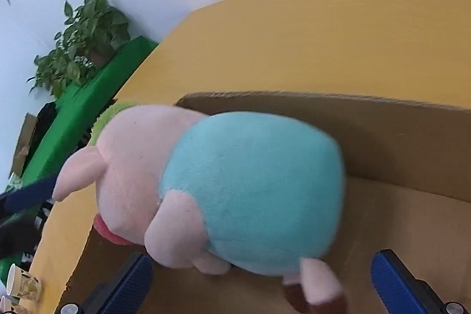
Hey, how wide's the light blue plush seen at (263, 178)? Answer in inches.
Just about 3.8 in.

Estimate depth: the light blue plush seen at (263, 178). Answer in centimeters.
Its depth is about 12.6 cm.

